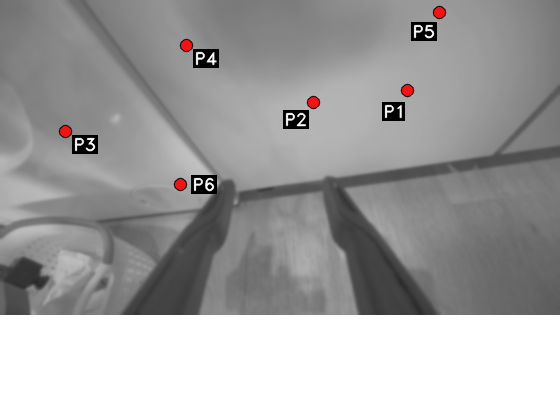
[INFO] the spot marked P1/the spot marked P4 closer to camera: spot marked P4
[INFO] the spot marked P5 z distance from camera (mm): 147
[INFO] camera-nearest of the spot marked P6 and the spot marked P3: spot marked P3
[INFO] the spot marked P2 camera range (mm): 210
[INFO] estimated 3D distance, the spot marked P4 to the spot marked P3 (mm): 181
